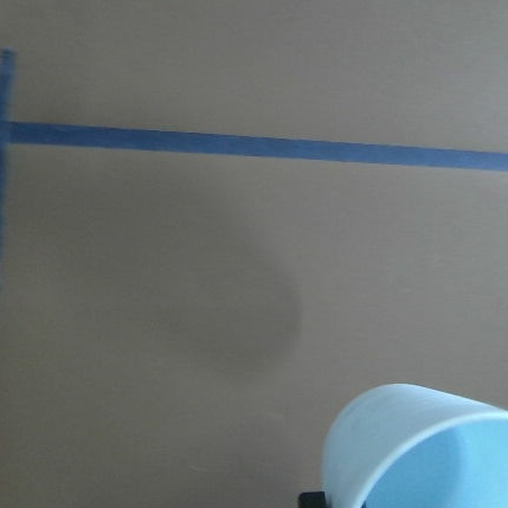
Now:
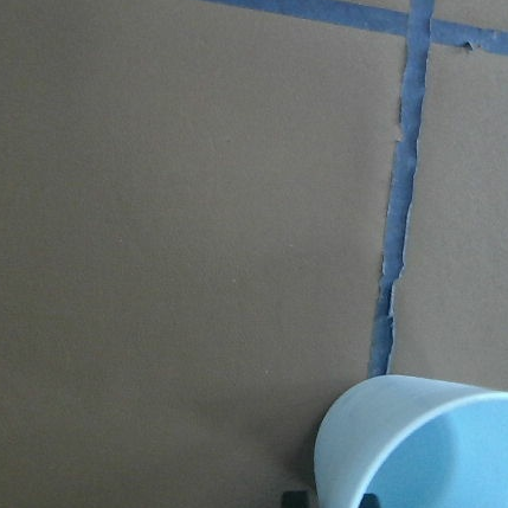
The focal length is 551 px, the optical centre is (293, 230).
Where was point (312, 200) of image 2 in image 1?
out of view
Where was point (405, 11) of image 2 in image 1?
out of view
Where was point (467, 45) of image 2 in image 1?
out of view
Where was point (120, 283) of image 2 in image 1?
out of view
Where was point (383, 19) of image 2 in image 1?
out of view
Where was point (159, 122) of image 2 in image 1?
out of view
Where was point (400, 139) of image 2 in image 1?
out of view
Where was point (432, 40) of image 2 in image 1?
out of view
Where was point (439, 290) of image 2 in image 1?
out of view
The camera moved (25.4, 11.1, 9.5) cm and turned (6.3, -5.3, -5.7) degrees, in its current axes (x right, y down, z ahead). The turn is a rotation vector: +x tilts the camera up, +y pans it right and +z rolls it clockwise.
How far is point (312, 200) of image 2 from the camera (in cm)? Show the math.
Same point in image 1: out of view, so can't triangulate
Depth by eye ≈ 20.8 cm
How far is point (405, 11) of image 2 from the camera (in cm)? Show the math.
Same point in image 1: out of view, so can't triangulate
Depth by eye ≈ 21.9 cm
